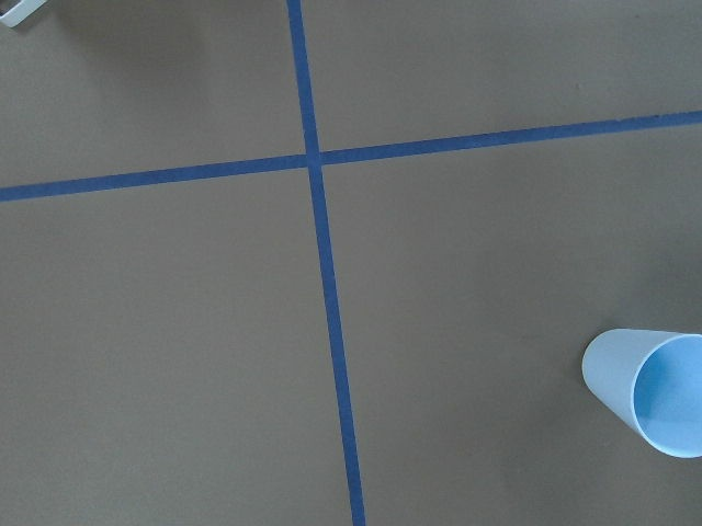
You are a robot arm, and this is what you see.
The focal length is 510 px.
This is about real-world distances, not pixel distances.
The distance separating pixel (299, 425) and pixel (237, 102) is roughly 0.242 meters.
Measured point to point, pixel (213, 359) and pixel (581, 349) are 0.278 meters apart.
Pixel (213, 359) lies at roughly 0.376 meters from the camera.
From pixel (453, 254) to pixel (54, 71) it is 0.317 meters.
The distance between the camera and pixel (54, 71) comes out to 0.363 meters.
